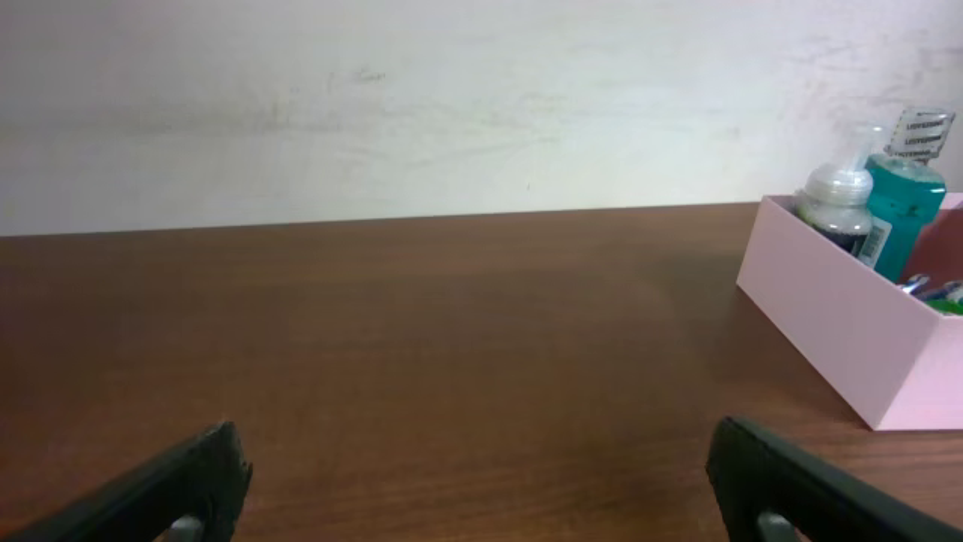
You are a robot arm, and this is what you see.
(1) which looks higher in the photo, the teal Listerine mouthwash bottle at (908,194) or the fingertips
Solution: the teal Listerine mouthwash bottle at (908,194)
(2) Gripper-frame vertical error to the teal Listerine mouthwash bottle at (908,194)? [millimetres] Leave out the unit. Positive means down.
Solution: 34
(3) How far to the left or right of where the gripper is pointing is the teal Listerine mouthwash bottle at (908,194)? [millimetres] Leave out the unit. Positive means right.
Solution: 315
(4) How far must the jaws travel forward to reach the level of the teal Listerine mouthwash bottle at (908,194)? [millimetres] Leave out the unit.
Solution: 277
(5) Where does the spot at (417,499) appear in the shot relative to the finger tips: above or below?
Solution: below
